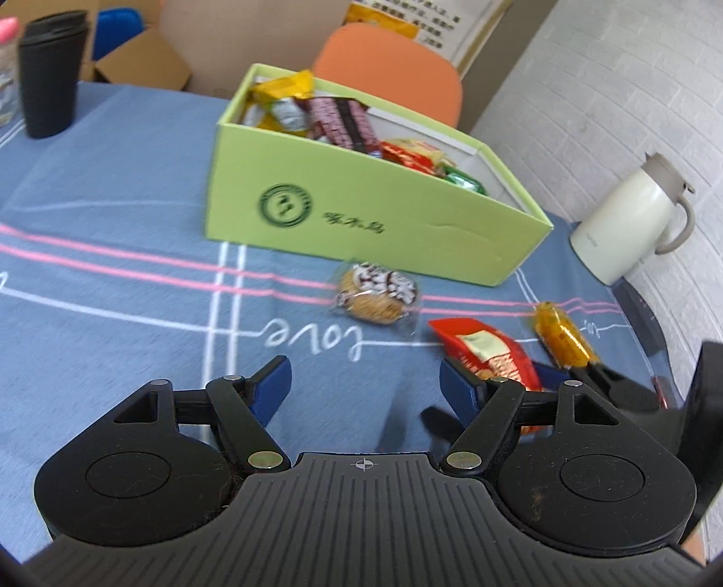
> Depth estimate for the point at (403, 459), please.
6.3 cm.
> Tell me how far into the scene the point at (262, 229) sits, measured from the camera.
22.2 cm.
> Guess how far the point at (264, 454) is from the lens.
6.3 cm.
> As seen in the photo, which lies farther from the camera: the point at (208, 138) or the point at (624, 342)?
The point at (624, 342).
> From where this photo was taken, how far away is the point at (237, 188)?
19.4 cm.
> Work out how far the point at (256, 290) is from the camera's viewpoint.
21.0 cm.
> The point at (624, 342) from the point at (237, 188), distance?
55.2 cm.
